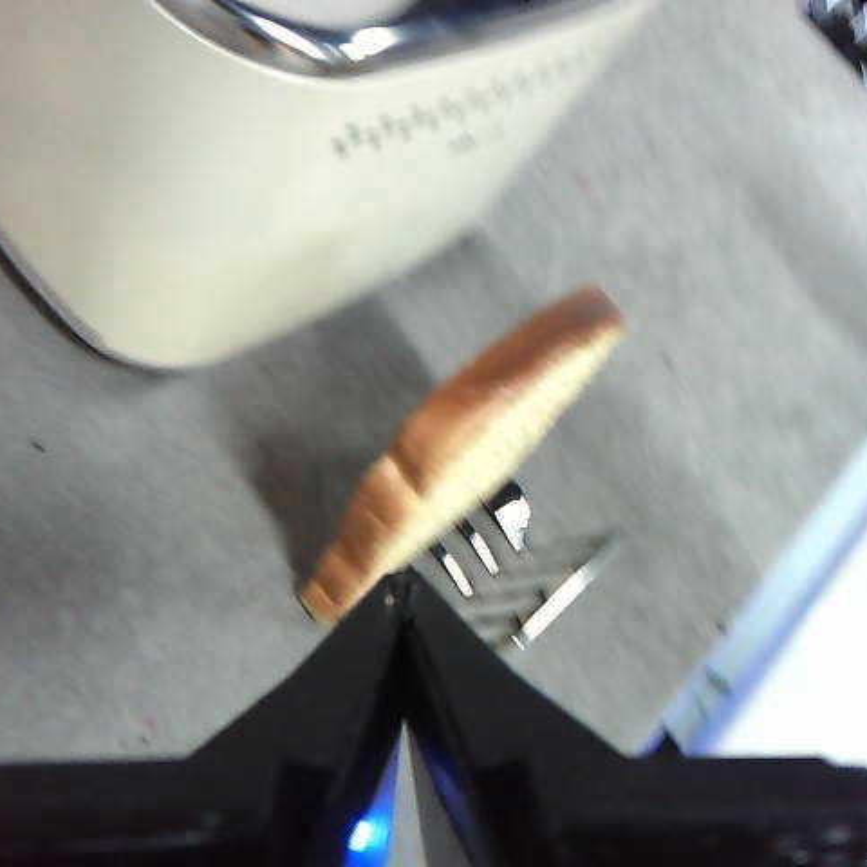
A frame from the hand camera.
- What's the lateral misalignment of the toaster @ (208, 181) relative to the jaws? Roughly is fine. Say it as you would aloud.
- Left: fifty-six millimetres
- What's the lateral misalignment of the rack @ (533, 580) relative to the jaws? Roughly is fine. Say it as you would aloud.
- Right: sixty millimetres
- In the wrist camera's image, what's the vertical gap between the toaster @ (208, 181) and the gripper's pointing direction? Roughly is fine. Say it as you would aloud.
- Up: fifty-seven millimetres
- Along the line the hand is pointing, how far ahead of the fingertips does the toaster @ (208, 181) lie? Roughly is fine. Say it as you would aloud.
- One hundred thirty-seven millimetres
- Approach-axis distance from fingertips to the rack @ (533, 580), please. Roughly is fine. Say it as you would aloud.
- Two hundred twenty-eight millimetres
